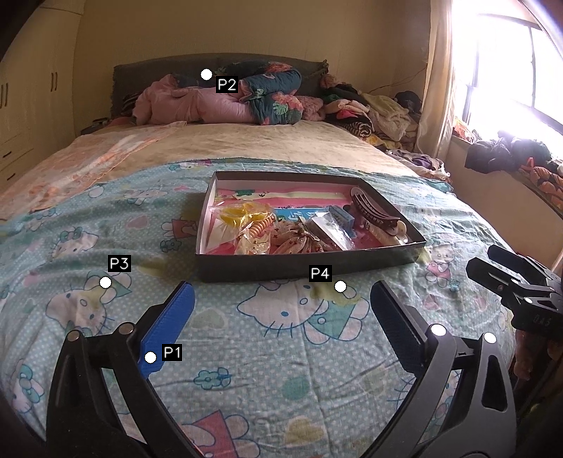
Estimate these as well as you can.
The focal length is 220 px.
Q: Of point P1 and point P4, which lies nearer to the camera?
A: Point P1
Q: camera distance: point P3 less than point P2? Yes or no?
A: Yes
